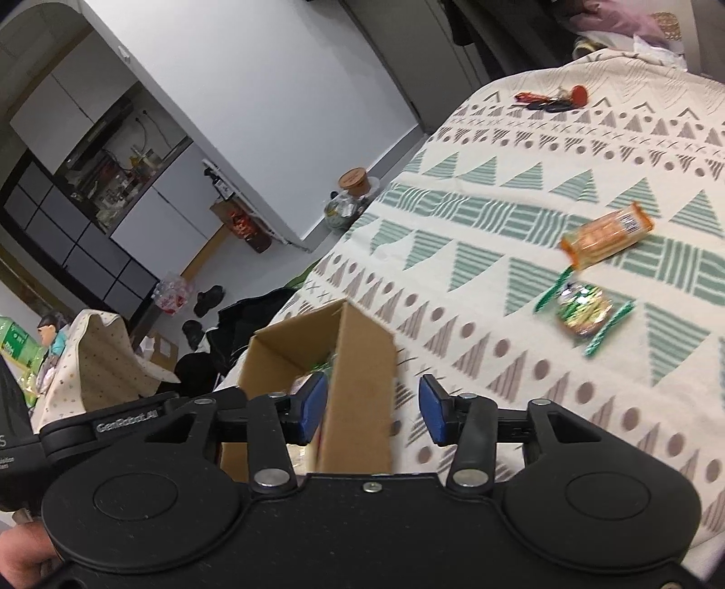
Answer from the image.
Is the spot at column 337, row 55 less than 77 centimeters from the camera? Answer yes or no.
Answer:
No
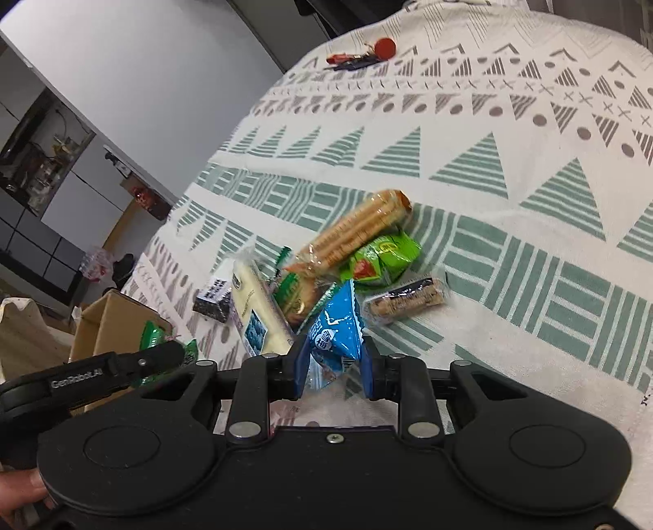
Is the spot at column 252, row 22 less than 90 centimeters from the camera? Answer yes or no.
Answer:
No
